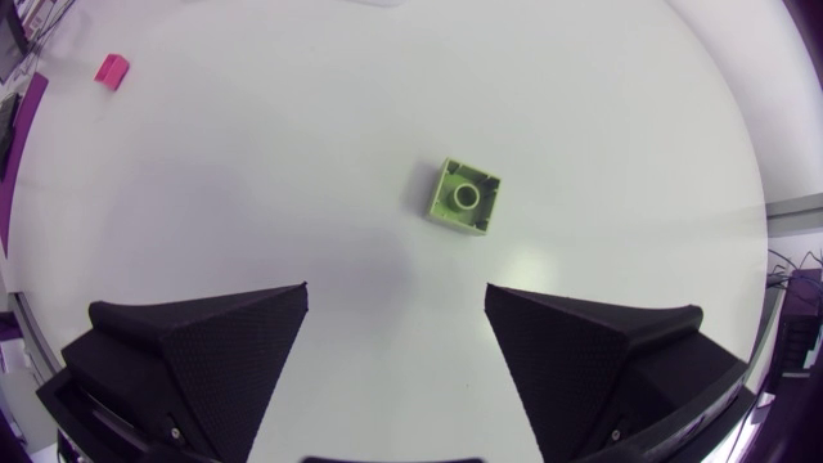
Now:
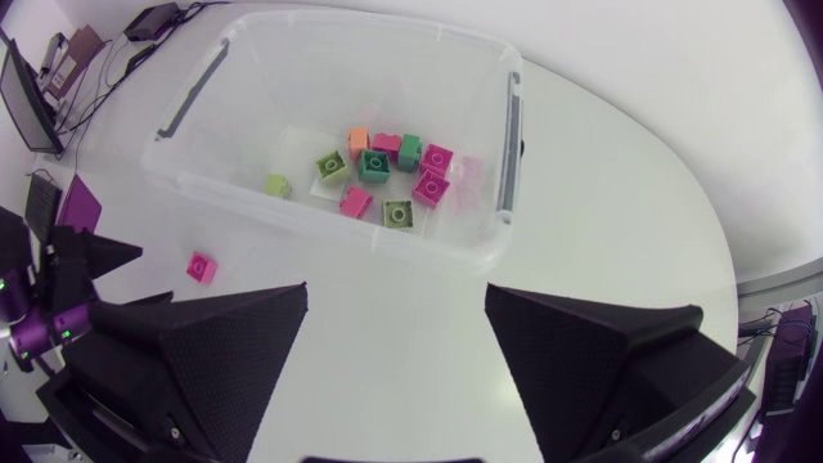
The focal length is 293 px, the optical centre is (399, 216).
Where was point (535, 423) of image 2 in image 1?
on the gripper
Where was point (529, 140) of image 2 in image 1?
out of view
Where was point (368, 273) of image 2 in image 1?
[307, 21]
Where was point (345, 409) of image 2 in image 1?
[237, 240]
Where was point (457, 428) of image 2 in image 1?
[452, 294]
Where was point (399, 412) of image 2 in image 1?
[334, 245]
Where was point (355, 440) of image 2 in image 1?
hidden
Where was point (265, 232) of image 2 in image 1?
[191, 13]
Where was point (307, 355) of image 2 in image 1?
[197, 144]
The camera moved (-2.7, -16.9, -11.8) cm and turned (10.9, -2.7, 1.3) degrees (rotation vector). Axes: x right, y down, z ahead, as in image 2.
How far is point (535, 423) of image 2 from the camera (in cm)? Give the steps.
Same point in image 1: it moves with the camera, so can't triangulate
Estimated depth ≈ 6.3 cm
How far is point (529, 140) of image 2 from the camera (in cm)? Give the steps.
Same point in image 1: out of view, so can't triangulate
Estimated depth ≈ 37.1 cm
